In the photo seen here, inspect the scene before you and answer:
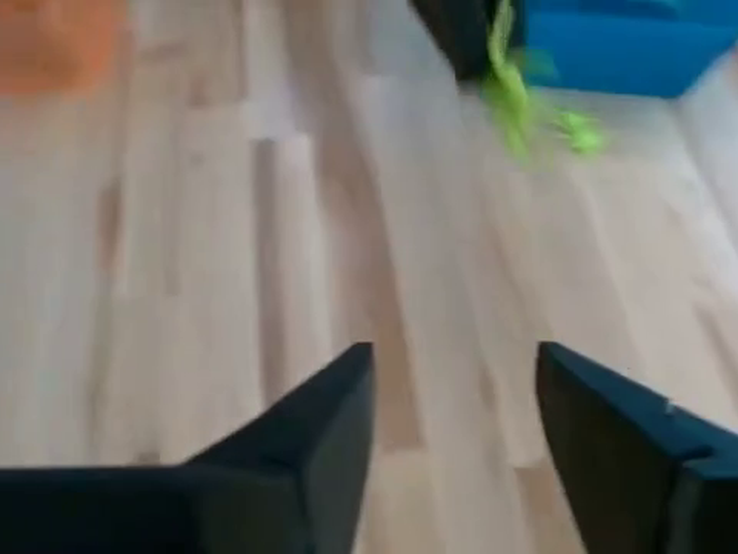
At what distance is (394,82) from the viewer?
384mm

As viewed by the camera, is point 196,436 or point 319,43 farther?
point 319,43

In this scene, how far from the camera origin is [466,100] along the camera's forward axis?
0.371 m

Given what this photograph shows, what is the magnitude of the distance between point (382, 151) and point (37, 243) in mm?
236

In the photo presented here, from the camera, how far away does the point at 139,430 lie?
0.288 meters

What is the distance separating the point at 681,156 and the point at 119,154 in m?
0.403

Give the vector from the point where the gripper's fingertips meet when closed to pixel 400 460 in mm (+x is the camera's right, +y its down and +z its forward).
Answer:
(-3, 80, 160)

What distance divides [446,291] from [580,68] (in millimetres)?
196

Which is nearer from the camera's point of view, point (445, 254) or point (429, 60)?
point (445, 254)

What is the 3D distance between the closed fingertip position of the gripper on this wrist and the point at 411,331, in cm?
19.1

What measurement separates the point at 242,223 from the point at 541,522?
0.830ft

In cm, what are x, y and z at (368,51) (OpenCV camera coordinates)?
(0.0, -18.0, 40.0)

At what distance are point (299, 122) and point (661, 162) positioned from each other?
0.263 metres

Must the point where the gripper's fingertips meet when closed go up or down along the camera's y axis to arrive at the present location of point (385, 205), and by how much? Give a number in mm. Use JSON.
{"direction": "up", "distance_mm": 67}

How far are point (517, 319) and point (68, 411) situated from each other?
0.863 ft

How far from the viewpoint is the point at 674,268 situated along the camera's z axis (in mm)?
299

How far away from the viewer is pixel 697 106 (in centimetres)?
35.2

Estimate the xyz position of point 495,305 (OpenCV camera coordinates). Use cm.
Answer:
(7.8, 1.7, 30.0)

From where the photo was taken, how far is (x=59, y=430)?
0.955 ft

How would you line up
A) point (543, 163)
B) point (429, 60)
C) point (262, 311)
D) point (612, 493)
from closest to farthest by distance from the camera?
1. point (612, 493)
2. point (262, 311)
3. point (543, 163)
4. point (429, 60)

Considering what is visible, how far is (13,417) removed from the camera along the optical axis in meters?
0.297

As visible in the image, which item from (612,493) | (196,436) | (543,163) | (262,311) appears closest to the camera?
(612,493)

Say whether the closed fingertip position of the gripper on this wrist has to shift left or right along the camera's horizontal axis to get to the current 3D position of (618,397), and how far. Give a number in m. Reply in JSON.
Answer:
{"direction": "right", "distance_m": 0.018}

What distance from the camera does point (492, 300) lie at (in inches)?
11.86

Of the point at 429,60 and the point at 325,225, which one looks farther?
the point at 429,60

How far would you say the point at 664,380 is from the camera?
0.890ft

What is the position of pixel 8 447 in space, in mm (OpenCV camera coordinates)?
(-196, 93, 290)
